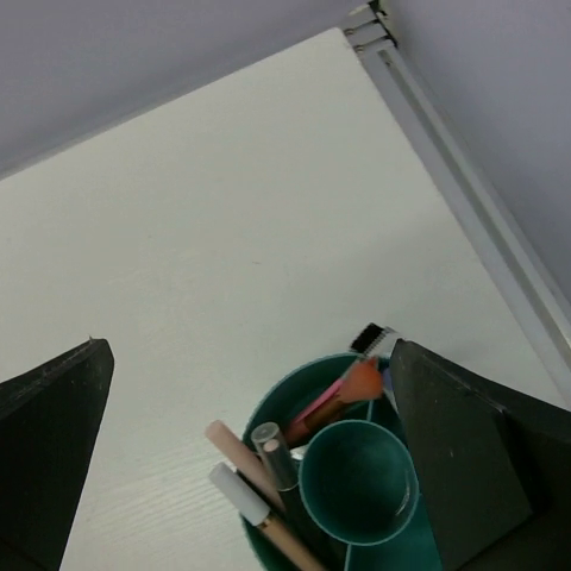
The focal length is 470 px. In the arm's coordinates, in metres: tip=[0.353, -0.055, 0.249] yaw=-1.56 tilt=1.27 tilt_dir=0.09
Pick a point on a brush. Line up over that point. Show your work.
Brush: pixel (345, 390)
Going straight down, the gripper lands at: (319, 417)
Offset right in the image ≈ 0.019 m
Offset up in the image ≈ 0.013 m
Image right, in the arm's axes = (cos(yaw), sin(yaw)) = (cos(-1.56), sin(-1.56)) = (0.011, -1.000)
Image up, in the arm's axes = (-sin(yaw), cos(yaw)) = (1.000, 0.011)
Move = offset right × image right + offset up × image up = 0.019 × (0.011, -1.000) + 0.013 × (1.000, 0.011) = (0.013, -0.019) m
Target = tip + move = (0.353, -0.055) + (0.013, -0.019) = (0.366, -0.074) m
Distance to move = √(0.013² + (-0.019)²) = 0.023 m
Lined up to begin with (within 0.02 m)? 0.023 ≥ 0.02, so no
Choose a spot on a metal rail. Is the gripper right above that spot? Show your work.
Metal rail: pixel (466, 202)
Going straight down, the gripper lands at: (319, 417)
Offset right in the image ≈ 0.134 m
Offset up in the image ≈ 0.198 m
Image right, in the arm's axes = (cos(yaw), sin(yaw)) = (cos(-1.56), sin(-1.56)) = (0.011, -1.000)
Image up, in the arm's axes = (-sin(yaw), cos(yaw)) = (1.000, 0.011)
Move = offset right × image right + offset up × image up = 0.134 × (0.011, -1.000) + 0.198 × (1.000, 0.011) = (0.199, -0.132) m
Target = tip + move = (0.353, -0.055) + (0.199, -0.132) = (0.552, -0.187) m
Distance to move = √(0.199² + (-0.132)²) = 0.239 m
Lined up (within 0.02 m)? 0.239 ≥ 0.02, so no
